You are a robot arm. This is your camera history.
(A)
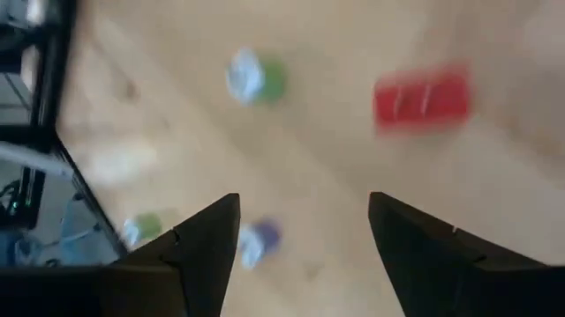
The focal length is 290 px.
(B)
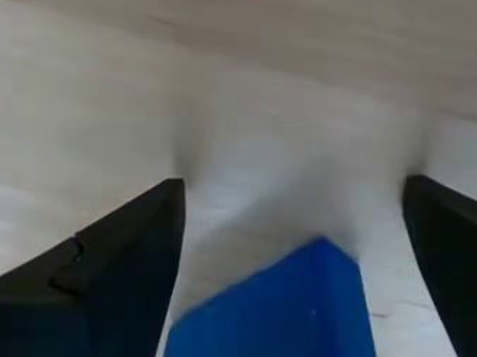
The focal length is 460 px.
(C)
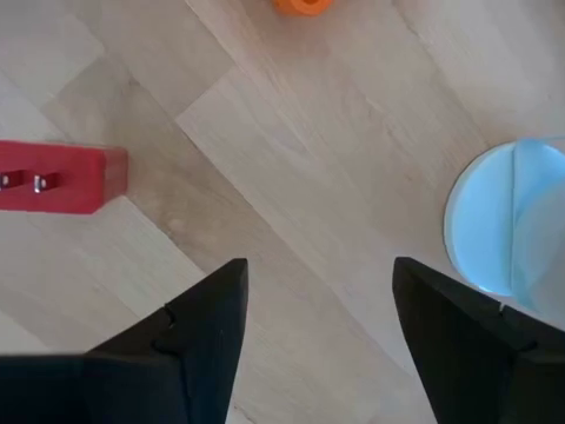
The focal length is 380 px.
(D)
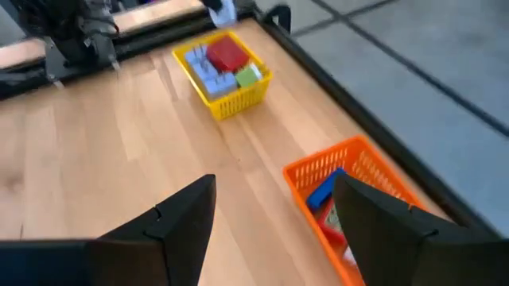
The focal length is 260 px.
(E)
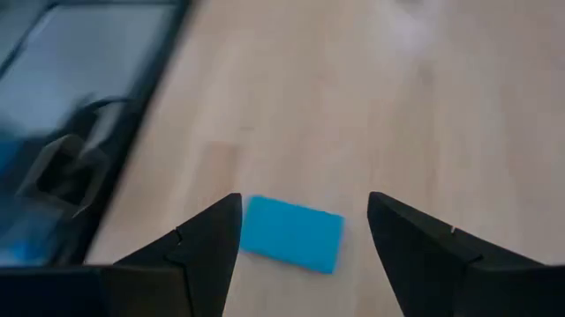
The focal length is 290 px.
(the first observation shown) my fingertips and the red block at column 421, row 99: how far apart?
8.7 cm
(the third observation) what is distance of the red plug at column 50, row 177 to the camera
14.8 cm
